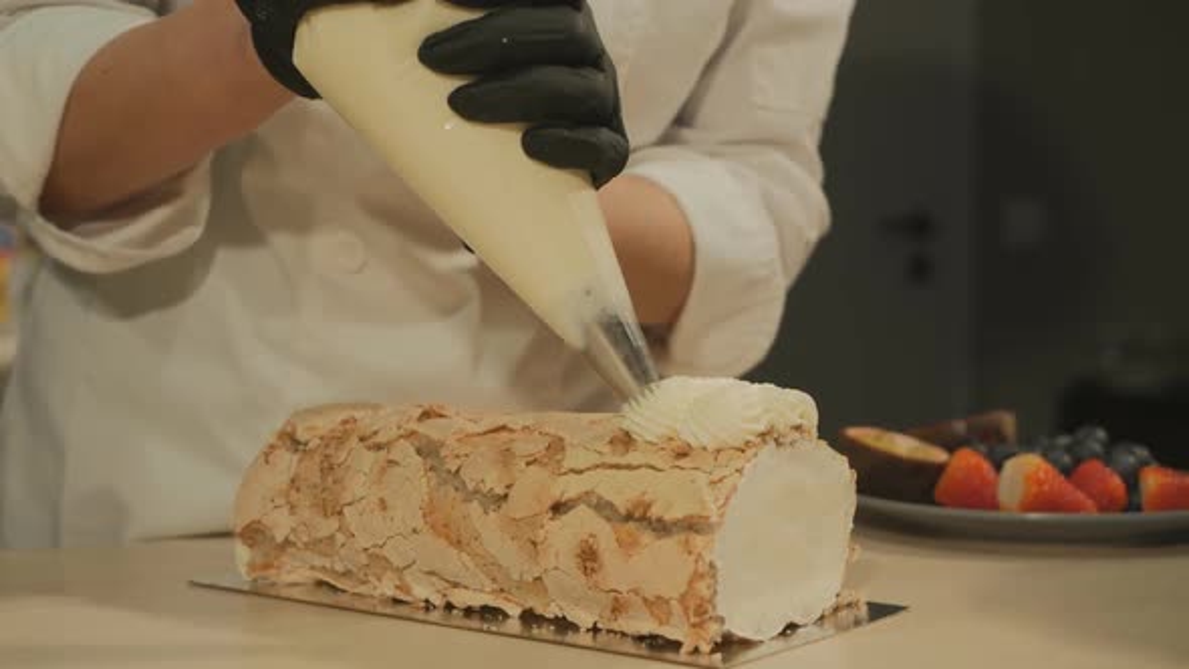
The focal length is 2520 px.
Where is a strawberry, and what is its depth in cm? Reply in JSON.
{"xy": [1038, 488], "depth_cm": 127.6}
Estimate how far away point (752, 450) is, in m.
1.03
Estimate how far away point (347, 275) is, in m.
1.32
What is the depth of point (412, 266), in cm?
133.1
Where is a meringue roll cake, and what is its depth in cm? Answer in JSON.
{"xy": [567, 512], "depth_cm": 105.1}
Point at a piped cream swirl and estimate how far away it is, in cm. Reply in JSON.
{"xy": [718, 412], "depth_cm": 103.2}
